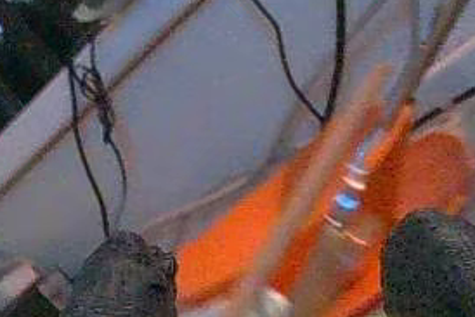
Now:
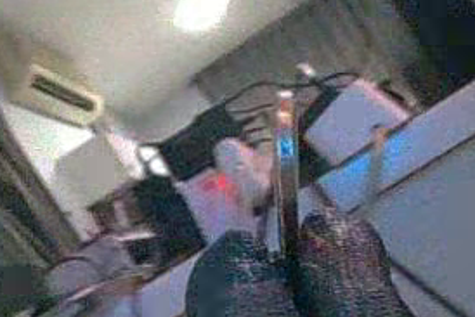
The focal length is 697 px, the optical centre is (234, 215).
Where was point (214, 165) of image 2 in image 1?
out of view
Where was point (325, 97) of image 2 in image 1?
out of view
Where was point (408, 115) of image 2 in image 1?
out of view
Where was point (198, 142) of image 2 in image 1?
out of view
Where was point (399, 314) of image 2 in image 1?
on the gripper
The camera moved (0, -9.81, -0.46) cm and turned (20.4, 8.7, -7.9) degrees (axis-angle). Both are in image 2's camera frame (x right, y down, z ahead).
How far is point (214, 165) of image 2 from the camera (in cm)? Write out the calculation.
Match in image 1: out of view, so can't triangulate
Depth ≈ 59.8 cm
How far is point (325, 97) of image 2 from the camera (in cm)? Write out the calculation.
Match in image 1: out of view, so can't triangulate
Depth ≈ 52.8 cm
